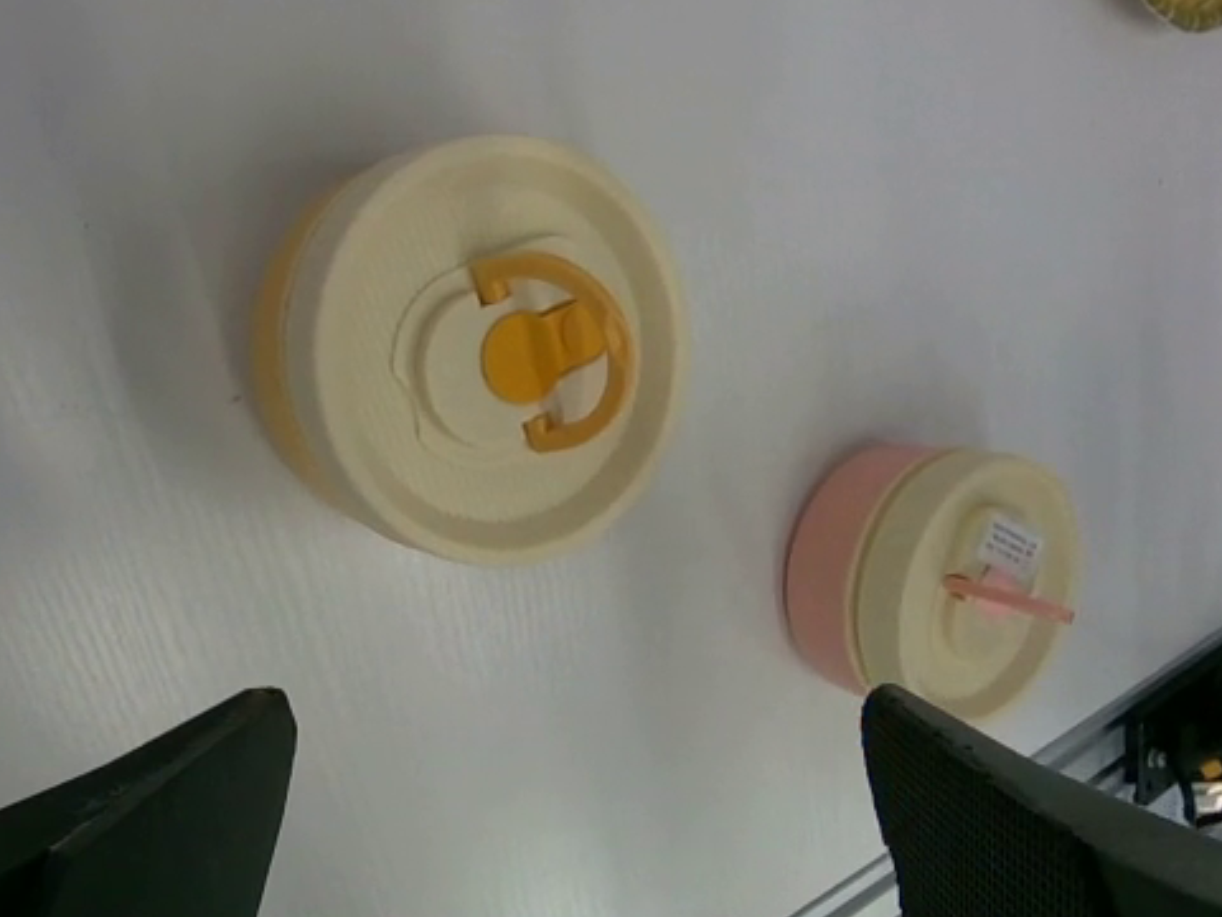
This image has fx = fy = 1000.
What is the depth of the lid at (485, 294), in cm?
26.2
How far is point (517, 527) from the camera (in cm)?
28.5
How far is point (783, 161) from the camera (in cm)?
38.5
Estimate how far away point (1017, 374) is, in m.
0.489
